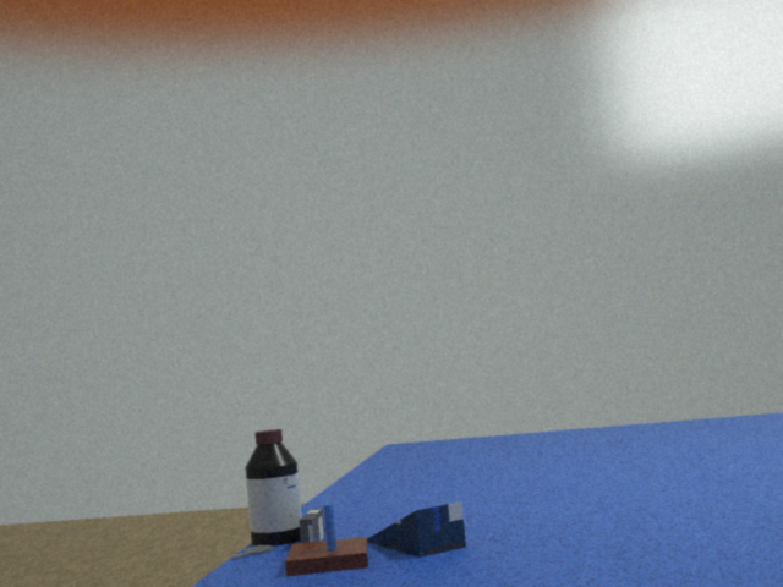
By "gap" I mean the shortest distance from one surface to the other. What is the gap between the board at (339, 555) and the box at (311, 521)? 3.4 cm.
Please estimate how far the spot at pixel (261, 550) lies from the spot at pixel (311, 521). 6.0 cm.
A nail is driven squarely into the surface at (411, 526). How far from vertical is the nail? 89 degrees.
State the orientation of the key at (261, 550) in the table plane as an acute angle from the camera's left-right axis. 50 degrees.
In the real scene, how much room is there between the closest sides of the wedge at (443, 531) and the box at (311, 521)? 4.9 cm.
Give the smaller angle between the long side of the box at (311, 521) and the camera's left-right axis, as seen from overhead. 83 degrees.
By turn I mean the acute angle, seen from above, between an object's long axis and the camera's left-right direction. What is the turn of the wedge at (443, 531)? 61 degrees.
